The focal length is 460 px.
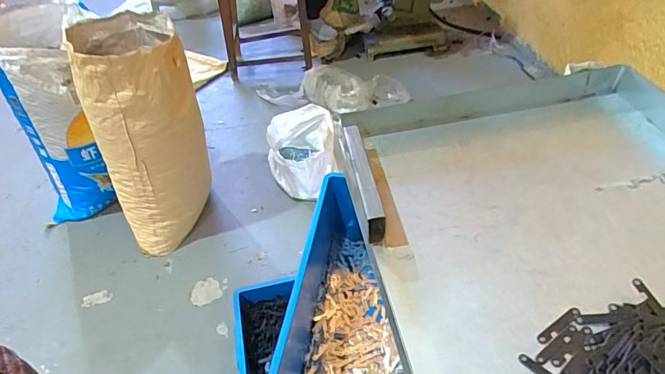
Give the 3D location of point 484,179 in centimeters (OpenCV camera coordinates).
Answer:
(18.4, -0.8, 56.7)

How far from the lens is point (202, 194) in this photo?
154.5 centimetres

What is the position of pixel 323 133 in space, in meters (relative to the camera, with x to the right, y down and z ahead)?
(-0.041, -0.223, 1.916)

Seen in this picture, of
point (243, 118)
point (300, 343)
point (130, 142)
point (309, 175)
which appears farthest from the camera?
point (243, 118)

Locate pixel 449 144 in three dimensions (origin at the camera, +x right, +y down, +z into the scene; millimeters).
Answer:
(156, -56, 628)

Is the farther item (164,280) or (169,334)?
(164,280)

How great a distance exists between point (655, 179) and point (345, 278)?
2.548 ft

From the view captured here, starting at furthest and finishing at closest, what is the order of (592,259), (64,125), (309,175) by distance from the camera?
1. (309,175)
2. (64,125)
3. (592,259)

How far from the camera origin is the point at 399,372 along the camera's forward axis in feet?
3.25

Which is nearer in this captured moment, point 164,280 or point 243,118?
point 164,280

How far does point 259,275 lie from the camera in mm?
1542

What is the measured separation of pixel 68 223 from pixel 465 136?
5.491 feet

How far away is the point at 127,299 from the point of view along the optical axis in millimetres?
1499

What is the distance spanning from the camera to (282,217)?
1.72m

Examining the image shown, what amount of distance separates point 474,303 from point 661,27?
6.261ft

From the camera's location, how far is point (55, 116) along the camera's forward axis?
4.757 feet

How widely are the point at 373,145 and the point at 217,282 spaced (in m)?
1.04

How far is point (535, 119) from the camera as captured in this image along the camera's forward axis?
0.67 meters

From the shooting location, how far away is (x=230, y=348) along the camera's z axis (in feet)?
4.30

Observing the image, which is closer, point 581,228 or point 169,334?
point 581,228

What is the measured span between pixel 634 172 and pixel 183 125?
1.20 metres

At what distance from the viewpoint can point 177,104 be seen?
137.1 cm

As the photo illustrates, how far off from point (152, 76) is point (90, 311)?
0.82 m
